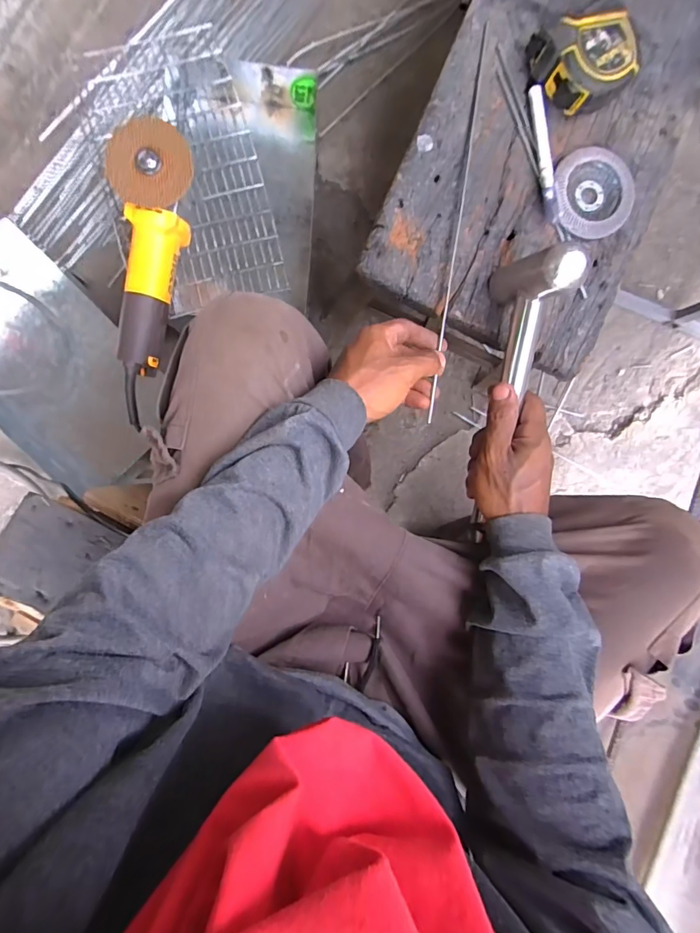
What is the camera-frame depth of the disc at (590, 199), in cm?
41.6
